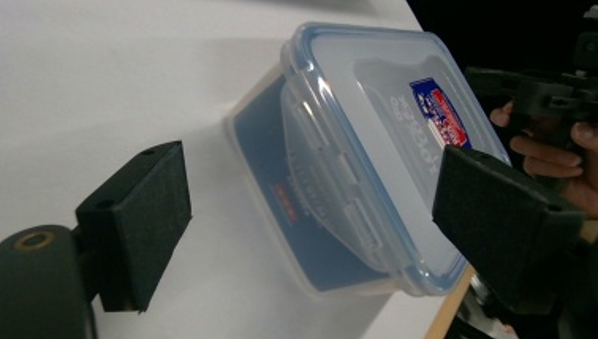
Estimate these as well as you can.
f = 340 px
How far does the camera sit from the point at x=105, y=92?
[A] 16 in
[B] 10 in
[C] 6 in
[C] 6 in
does the point at x=454, y=306 sit closer to the lens than the point at x=51, y=103 does
[A] No
[B] Yes
[A] No
So how far away from us is the point at x=510, y=232 in this picture?
[A] 18 in
[B] 10 in
[C] 6 in
[D] 3 in
[D] 3 in
camera to the point at x=301, y=249 distance pls
[A] 10 in
[B] 7 in
[B] 7 in
